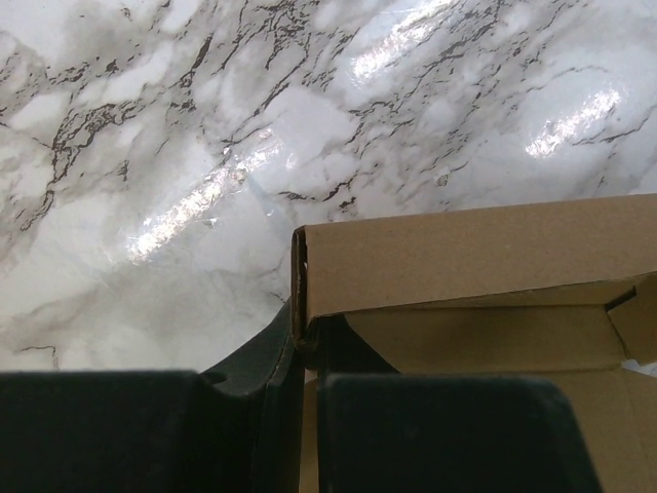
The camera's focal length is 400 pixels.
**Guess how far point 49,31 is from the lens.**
about 5.4 in

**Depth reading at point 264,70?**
about 5.6 in

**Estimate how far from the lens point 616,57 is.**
about 5.6 in

